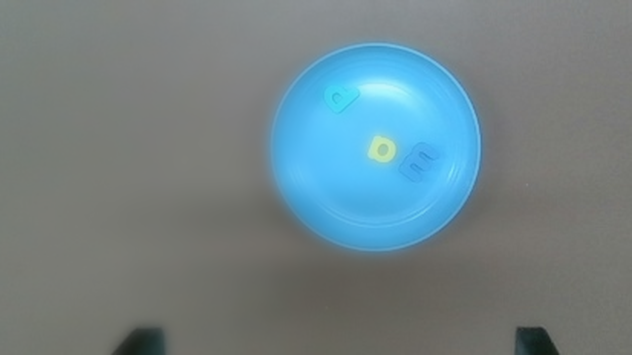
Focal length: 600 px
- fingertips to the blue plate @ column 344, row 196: 41.3 centimeters
